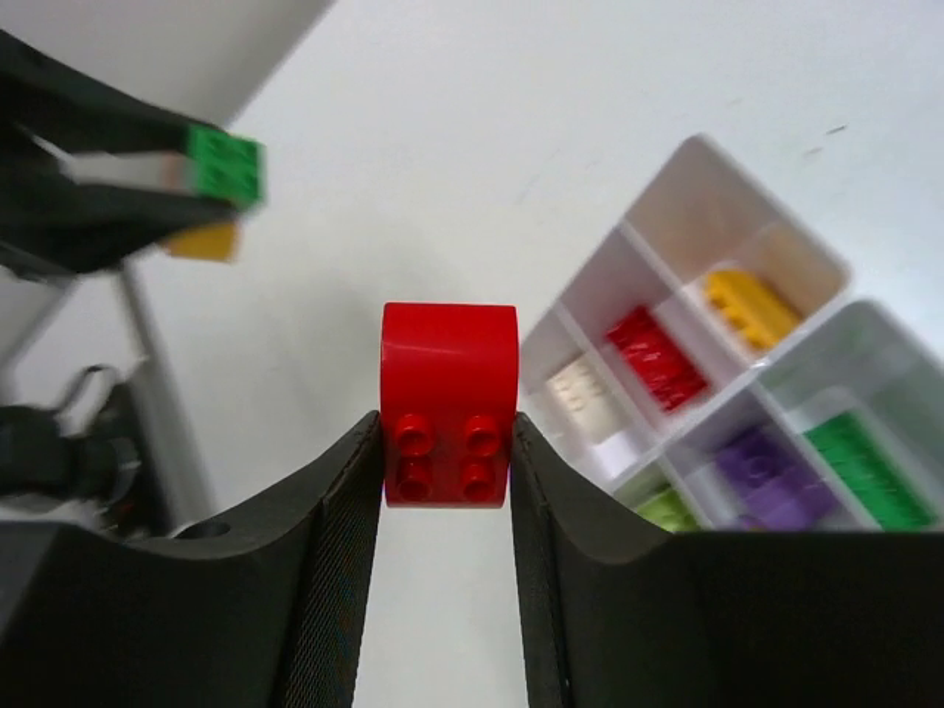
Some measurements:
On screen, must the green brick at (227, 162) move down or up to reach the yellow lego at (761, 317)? down
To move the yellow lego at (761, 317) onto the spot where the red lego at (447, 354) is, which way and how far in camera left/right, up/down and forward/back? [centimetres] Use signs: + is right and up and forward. (-16.3, -2.3, -18.2)
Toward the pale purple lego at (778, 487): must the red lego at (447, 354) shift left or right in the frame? right
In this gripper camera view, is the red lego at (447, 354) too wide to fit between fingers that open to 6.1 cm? No
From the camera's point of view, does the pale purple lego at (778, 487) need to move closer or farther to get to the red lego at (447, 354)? closer
